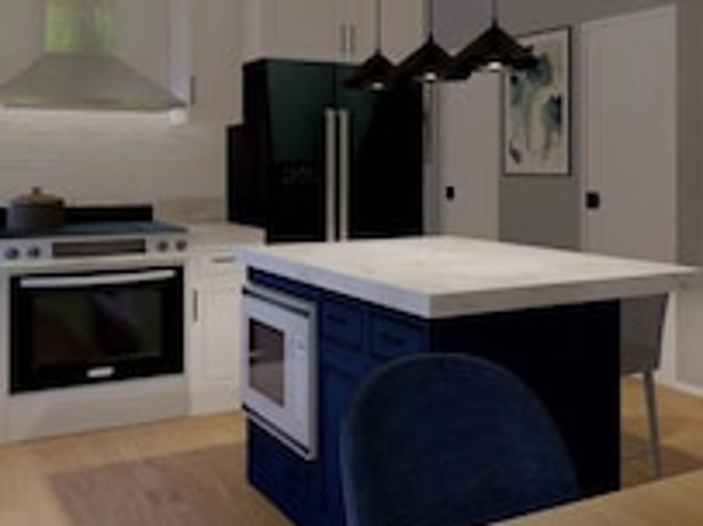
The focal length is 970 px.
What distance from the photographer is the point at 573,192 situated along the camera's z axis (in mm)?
5467

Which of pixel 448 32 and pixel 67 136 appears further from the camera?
pixel 448 32

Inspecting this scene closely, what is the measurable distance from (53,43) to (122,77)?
39 cm

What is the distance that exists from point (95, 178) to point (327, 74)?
50.7 inches

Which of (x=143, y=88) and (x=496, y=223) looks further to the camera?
(x=496, y=223)

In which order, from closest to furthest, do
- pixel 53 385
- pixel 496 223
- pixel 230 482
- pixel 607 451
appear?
pixel 607 451, pixel 230 482, pixel 53 385, pixel 496 223

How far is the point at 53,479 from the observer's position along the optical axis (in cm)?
406

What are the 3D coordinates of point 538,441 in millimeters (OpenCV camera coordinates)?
(330, 308, 1656)

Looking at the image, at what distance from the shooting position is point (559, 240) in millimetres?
5581

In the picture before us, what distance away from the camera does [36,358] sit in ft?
14.9

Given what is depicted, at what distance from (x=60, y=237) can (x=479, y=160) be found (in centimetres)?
281

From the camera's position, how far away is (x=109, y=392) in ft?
15.4

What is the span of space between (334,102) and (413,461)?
12.5ft

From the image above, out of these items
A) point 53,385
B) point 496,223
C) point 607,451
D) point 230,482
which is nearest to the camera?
point 607,451

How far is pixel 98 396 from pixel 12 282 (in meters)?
0.63

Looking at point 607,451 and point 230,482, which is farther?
point 230,482

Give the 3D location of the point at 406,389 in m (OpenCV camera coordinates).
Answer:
(0.10, 0.21, 1.63)

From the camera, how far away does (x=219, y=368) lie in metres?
4.86

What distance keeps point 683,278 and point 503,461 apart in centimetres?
142

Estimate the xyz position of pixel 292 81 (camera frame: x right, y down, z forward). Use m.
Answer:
(-0.26, -0.94, 5.11)

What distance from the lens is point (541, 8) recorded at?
18.7 ft

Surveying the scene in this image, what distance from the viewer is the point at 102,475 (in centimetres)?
405

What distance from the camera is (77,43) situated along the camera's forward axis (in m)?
5.05
